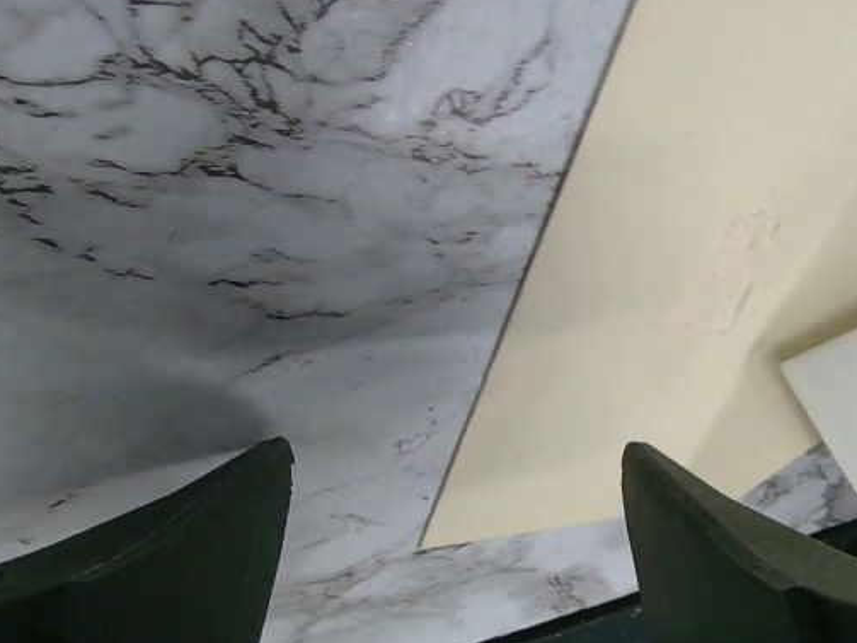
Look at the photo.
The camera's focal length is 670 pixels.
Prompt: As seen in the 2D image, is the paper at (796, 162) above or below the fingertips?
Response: The paper at (796, 162) appears above the fingertips in the 2D image.

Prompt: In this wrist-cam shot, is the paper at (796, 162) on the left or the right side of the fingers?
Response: Hmm, right.

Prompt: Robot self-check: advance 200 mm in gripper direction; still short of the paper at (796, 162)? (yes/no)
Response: No.

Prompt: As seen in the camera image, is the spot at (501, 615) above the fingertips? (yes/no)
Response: No.

